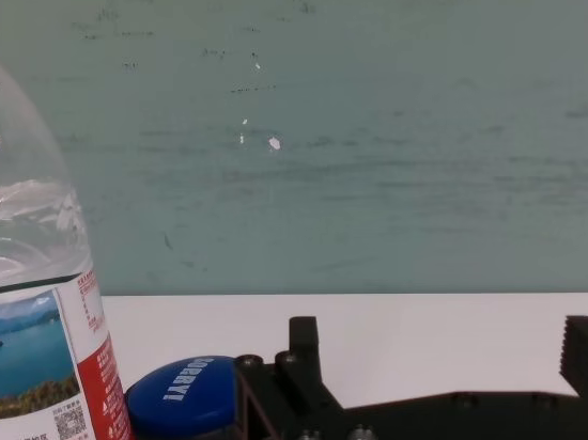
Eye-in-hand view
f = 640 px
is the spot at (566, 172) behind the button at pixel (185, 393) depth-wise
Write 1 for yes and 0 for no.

1

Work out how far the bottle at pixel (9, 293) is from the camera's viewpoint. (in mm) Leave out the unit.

218

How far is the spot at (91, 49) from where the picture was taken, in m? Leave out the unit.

0.510

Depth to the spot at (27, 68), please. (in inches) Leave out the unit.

20.9

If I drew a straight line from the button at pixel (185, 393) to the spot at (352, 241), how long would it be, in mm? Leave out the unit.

225

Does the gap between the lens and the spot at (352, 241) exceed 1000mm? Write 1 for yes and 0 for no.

0

